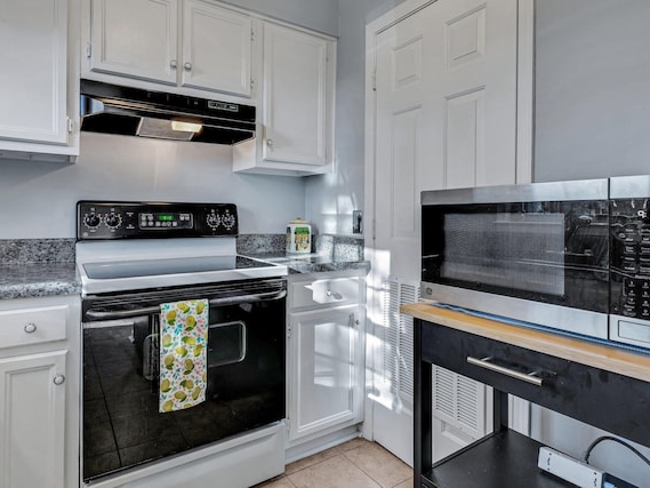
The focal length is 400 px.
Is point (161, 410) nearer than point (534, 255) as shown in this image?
No

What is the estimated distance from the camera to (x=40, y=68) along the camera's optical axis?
152cm

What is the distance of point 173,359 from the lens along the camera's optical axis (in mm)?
1421

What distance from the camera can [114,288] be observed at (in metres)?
1.34

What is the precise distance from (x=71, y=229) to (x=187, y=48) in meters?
1.02

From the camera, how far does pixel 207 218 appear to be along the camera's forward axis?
2.18 meters

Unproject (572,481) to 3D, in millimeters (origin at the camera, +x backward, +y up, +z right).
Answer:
(-1165, -684, 712)

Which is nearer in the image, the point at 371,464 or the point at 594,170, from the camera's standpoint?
the point at 594,170

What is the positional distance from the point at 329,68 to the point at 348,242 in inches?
40.3

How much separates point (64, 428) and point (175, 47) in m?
1.61

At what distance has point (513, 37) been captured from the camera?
56.6 inches

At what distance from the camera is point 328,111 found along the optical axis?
2304mm

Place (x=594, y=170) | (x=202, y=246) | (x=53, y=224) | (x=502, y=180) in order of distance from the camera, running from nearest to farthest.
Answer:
(x=594, y=170) < (x=502, y=180) < (x=53, y=224) < (x=202, y=246)

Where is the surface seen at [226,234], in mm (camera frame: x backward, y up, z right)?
(-2226, 52, -557)

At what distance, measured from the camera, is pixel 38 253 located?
1781 millimetres

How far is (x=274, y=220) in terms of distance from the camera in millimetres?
2503

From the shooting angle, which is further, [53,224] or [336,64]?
[336,64]

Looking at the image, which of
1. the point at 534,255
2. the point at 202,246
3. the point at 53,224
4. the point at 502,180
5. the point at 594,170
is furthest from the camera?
the point at 202,246

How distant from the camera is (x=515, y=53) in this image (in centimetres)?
143

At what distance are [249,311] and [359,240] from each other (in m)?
0.77

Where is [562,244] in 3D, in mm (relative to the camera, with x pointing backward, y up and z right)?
(-990, 0, 581)

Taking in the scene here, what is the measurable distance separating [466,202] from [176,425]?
1.31 m

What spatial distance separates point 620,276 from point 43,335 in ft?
5.37
